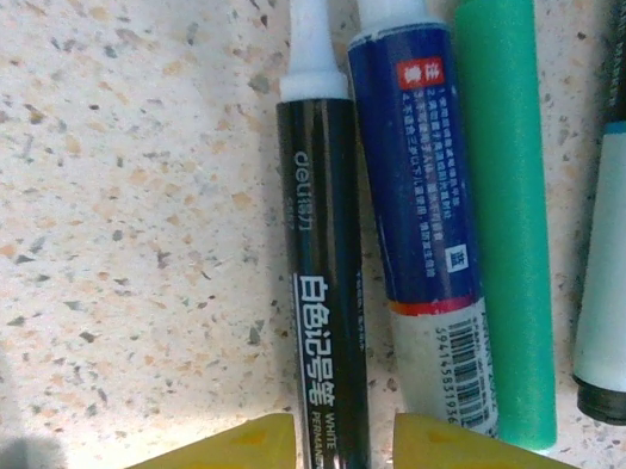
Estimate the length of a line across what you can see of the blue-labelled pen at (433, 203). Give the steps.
Physical size ≈ 1.8 cm
Edges: (375, 212), (472, 198)
Size in the image = sqrt((472 - 375)^2 + (212 - 198)^2) = 98 px
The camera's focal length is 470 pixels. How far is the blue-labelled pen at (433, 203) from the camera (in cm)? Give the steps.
Depth = focal length * physical size / size in the image = 470 * 1.8 / 98 = 8.6 cm
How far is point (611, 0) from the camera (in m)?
0.099
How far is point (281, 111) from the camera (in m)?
0.084
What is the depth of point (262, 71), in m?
0.092
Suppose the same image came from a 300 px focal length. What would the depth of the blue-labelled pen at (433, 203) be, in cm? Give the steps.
Depth = focal length * physical size / size in the image = 300 * 1.8 / 98 = 5.5 cm
